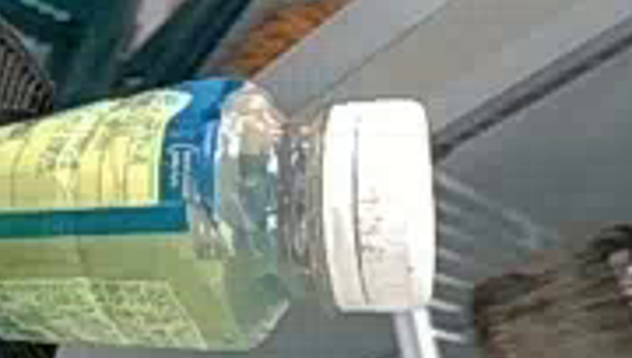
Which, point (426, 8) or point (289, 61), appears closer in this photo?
point (426, 8)

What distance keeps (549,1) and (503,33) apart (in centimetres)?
2.5

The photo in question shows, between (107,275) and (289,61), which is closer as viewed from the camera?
(107,275)

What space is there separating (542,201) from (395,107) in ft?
1.32

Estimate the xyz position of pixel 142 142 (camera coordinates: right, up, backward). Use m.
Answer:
(-0.032, 0.007, -0.139)

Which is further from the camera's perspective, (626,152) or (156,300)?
(626,152)

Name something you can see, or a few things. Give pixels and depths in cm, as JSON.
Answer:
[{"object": "bottle", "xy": [75, 222], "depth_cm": 13.7}]

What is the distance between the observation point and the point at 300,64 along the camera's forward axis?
0.40 m

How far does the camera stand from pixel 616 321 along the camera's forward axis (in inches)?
13.47

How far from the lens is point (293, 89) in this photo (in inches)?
15.62

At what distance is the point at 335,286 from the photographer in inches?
5.53

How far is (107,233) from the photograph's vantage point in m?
0.14

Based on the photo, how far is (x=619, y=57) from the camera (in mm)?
392

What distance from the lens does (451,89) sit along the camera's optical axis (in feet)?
1.30

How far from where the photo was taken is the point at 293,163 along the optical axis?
0.470 ft

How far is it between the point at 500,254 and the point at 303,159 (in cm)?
37.9

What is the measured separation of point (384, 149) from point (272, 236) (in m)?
0.03

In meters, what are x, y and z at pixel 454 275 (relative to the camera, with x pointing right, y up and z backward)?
(0.081, -0.057, -0.445)
